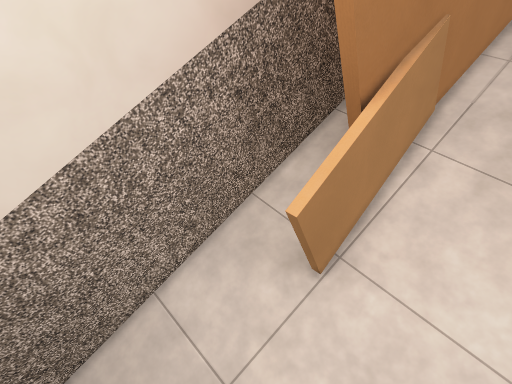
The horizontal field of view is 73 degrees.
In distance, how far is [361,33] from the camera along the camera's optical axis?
2.925 feet

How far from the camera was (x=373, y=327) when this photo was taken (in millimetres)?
1127

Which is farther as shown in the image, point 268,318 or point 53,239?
point 268,318

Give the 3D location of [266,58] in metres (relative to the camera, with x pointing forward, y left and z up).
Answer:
(1.227, -0.038, 0.478)

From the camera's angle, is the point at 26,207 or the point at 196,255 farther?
the point at 196,255

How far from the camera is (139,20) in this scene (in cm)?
87.1

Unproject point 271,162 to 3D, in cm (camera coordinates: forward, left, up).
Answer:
(155.7, -7.0, 13.4)

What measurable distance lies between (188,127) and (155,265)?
583mm

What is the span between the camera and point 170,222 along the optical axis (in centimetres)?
130.5

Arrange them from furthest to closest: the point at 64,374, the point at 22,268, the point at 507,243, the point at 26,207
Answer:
the point at 64,374 > the point at 507,243 > the point at 22,268 > the point at 26,207

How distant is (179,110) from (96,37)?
0.318 metres

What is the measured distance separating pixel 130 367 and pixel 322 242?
86.9 cm

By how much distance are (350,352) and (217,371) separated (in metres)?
0.462

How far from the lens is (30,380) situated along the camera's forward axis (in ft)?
3.994

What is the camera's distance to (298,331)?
3.902 ft

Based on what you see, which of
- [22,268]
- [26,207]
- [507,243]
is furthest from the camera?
[507,243]

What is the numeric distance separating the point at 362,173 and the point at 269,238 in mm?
474

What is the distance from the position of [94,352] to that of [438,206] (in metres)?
1.457

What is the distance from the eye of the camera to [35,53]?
29.82 inches

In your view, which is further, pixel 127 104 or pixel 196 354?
pixel 196 354

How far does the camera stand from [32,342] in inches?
44.93

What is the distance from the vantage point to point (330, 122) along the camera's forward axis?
165.9 cm

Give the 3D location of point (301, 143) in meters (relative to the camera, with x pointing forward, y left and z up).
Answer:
(1.642, -0.218, 0.232)
